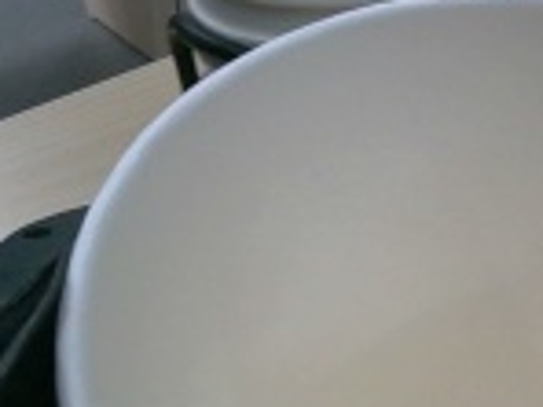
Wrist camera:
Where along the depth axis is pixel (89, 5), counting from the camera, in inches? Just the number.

89.4

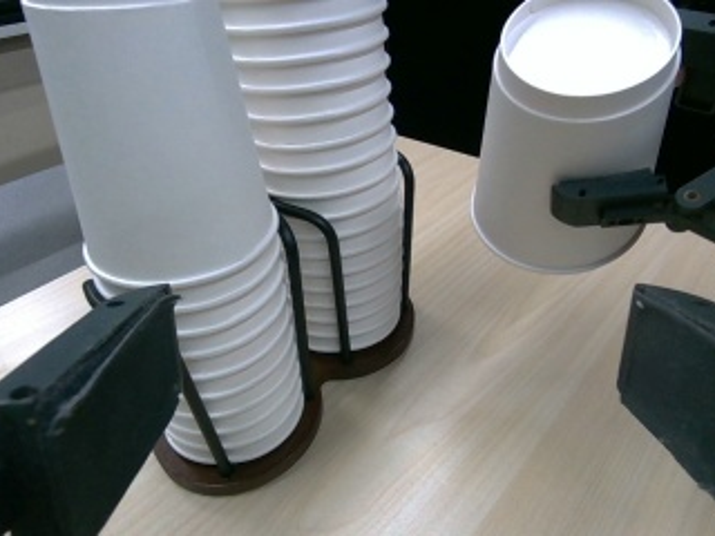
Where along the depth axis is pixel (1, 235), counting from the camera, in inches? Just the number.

71.0

